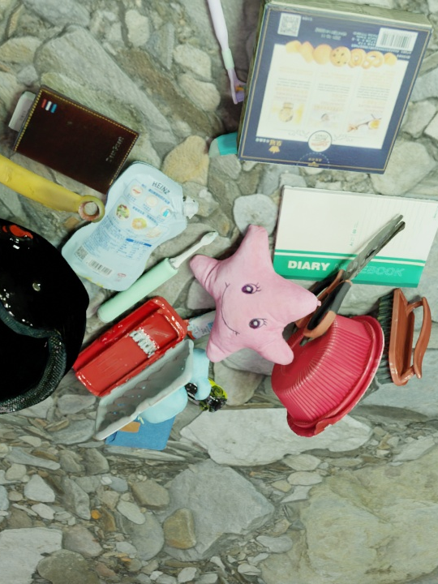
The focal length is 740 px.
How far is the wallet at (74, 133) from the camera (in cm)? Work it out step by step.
Opposite edges: (14, 109), (124, 163)
Physical size parallel to the image plane ≈ 14.3 cm
Apparent size = √((124 − 14)² + (163 − 109)²) = 123 px
Depth = focal length × physical size ÷ apparent size = 740 × 14.3 ÷ 123 = 86.0 cm
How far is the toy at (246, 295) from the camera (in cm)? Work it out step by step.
Opposite edges: (261, 226), (261, 356)
Physical size parallel to the image plane ≈ 17.4 cm
Apparent size = 356 − 226 = 130 px
Depth = focal length × physical size ÷ apparent size = 740 × 17.4 ÷ 130 = 99.0 cm
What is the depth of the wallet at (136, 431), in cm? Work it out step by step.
Opposite edges: (106, 438), (170, 434)
Physical size parallel to the image plane ≈ 10.5 cm
Apparent size = √((170 − 106)² + (438 − 434)²) = 64 px
Depth = focal length × physical size ÷ apparent size = 740 × 10.5 ÷ 64 = 121.4 cm
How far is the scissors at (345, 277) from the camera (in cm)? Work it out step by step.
Opposite edges: (399, 214), (303, 341)
Physical size parallel to the image plane ≈ 21.0 cm
Apparent size = √((399 − 303)² + (341 − 214)²) = 159 px
Depth = focal length × physical size ÷ apparent size = 740 × 21.0 ÷ 159 = 97.7 cm
